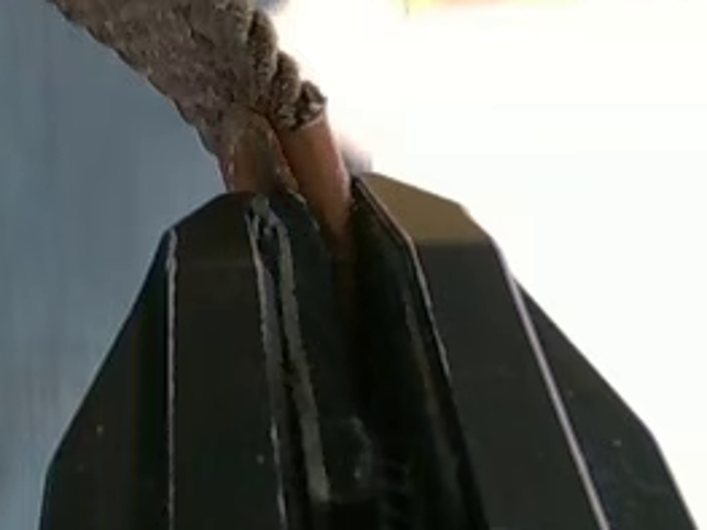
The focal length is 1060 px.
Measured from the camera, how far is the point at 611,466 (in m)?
0.07

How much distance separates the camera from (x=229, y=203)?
84mm

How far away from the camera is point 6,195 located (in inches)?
10.64

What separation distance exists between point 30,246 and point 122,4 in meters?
0.19

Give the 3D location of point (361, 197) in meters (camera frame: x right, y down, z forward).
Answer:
(0.000, -0.005, 0.084)

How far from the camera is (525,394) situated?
67 millimetres

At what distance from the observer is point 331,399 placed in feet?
0.23

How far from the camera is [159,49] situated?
0.10m

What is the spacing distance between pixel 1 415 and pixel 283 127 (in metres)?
0.20

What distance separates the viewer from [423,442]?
0.07 m

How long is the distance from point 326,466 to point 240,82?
4.0 centimetres

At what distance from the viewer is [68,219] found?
0.961 ft

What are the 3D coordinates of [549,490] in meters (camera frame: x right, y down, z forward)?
(0.011, 0.013, 0.063)

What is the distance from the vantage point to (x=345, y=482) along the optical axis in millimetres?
66

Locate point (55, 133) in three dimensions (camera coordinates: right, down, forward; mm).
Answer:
(-83, -37, 289)

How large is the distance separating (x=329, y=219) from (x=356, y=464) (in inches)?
1.00
